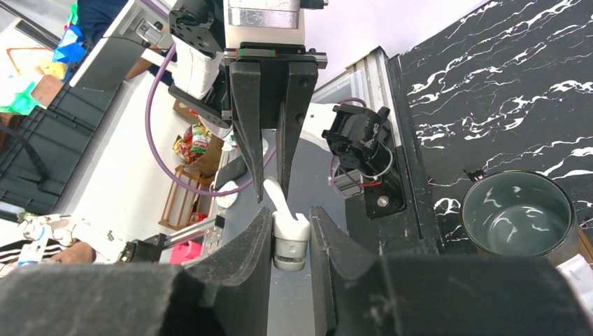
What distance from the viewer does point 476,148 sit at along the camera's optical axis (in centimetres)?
45.3

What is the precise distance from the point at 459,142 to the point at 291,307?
0.399 meters

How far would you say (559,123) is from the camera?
1.292ft

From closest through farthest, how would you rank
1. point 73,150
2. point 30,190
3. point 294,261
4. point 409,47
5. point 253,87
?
1. point 294,261
2. point 253,87
3. point 409,47
4. point 30,190
5. point 73,150

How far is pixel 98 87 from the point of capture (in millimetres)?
831

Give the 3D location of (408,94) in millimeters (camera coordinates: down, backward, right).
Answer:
(-151, -594, 219)

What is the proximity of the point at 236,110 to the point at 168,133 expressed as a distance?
2.458 meters

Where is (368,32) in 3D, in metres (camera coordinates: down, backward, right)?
(-0.313, -0.683, 0.163)

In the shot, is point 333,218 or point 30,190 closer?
point 333,218

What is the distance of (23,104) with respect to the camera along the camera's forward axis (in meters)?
1.866

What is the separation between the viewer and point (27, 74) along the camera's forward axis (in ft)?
6.864

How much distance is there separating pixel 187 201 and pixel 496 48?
7.411ft

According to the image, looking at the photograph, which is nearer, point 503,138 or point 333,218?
point 503,138

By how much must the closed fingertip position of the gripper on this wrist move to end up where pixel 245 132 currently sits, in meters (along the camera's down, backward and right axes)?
(-0.049, -0.097, -0.034)

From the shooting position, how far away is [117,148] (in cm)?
214.3

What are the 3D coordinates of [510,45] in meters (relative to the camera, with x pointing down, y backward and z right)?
(-0.206, -0.493, 0.352)

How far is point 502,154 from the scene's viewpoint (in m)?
0.424

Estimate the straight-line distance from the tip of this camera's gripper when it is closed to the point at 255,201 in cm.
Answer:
62.7

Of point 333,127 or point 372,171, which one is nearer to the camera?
point 333,127

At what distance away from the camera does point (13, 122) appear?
178.9 centimetres

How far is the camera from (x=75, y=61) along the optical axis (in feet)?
7.416

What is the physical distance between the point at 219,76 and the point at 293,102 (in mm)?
344

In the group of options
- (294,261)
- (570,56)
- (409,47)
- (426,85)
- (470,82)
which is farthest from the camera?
(409,47)

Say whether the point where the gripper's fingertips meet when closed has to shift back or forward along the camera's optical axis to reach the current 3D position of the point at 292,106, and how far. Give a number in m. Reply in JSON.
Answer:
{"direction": "forward", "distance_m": 0.093}

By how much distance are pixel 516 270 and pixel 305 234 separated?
4.01 inches

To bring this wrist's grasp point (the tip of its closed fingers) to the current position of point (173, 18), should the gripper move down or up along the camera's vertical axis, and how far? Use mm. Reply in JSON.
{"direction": "up", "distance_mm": 175}

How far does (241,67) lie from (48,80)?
97.35 inches
